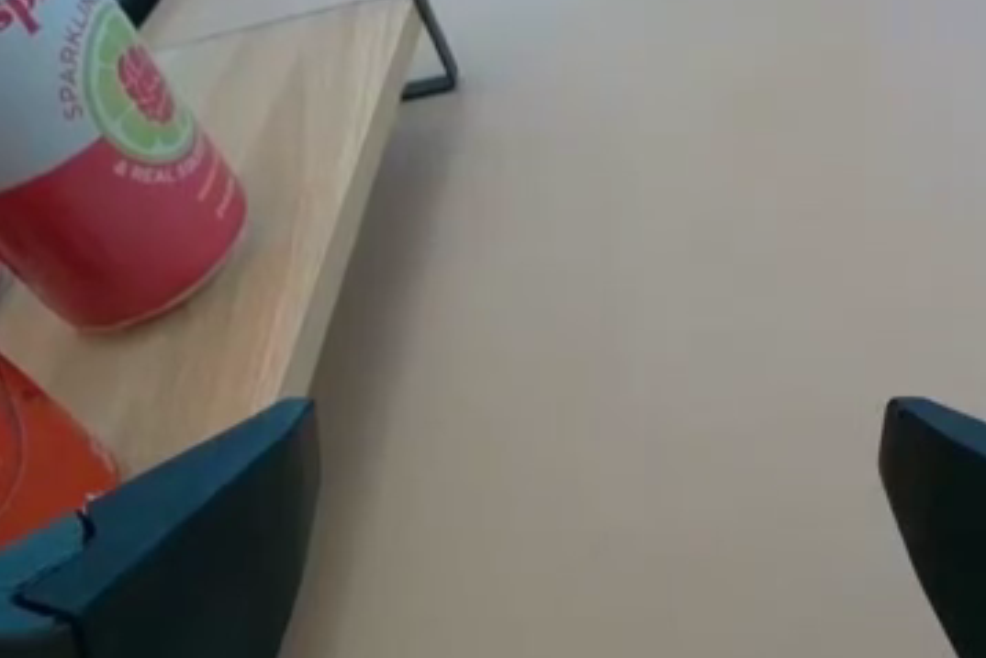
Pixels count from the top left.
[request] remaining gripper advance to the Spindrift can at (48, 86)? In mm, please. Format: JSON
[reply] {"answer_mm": 114}
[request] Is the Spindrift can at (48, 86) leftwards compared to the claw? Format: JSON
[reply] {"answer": true}
